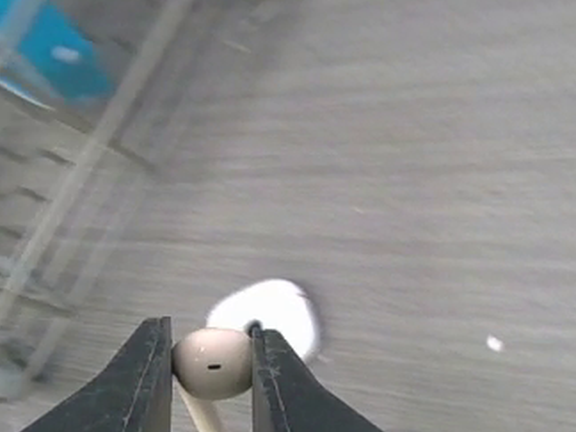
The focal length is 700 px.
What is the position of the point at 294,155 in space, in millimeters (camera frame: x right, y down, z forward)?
(3, -33, 387)

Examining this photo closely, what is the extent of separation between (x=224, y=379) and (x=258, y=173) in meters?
0.255

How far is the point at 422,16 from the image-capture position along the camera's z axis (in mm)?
386

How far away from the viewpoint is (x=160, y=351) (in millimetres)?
131

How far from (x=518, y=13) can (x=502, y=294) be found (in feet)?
0.472

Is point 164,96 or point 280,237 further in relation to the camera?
point 164,96

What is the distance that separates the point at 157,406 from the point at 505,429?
0.223 meters

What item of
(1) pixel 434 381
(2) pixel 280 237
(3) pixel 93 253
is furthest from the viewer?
(3) pixel 93 253

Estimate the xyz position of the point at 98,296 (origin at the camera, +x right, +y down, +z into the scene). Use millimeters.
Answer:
(-114, 48, 409)

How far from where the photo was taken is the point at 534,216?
327 mm

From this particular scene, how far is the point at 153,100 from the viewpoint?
44.1 centimetres

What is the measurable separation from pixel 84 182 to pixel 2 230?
0.070 m

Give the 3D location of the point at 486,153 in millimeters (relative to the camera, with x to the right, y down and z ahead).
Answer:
(94, -29, 346)

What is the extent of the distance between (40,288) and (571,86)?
315 millimetres

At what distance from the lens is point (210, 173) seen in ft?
1.331

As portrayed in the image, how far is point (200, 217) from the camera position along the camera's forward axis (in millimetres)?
398

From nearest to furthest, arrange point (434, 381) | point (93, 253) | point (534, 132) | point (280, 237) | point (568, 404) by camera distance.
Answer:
1. point (568, 404)
2. point (434, 381)
3. point (534, 132)
4. point (280, 237)
5. point (93, 253)

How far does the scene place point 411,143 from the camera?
363 millimetres

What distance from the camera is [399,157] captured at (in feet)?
1.189

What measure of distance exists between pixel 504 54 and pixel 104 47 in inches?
10.22

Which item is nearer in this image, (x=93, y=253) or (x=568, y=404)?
(x=568, y=404)

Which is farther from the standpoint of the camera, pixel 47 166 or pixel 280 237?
pixel 47 166

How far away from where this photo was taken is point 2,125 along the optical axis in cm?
47.3
